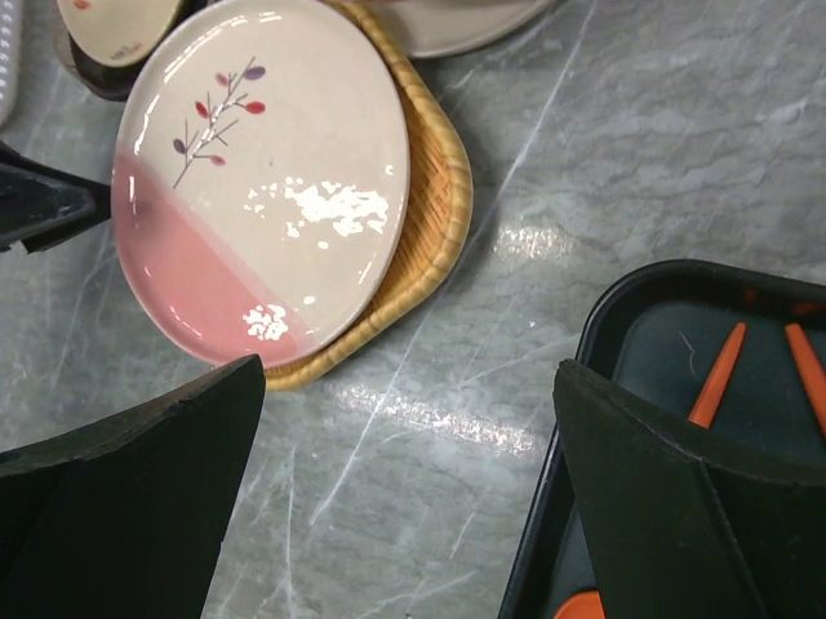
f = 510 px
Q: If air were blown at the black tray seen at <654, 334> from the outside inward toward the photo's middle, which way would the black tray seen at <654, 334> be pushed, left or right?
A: Left.
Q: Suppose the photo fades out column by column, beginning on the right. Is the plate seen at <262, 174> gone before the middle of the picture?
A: No.
